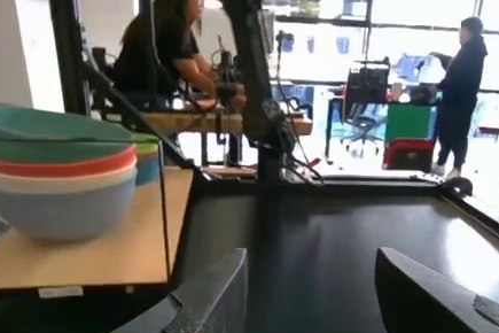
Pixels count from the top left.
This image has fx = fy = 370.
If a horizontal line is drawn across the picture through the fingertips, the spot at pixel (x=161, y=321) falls below it.
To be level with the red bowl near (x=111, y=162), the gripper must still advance 29.6 cm.
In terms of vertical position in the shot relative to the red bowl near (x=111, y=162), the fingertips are further down.
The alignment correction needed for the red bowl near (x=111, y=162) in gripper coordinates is 20.0 cm left and 4.1 cm down.
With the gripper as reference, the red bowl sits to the left.
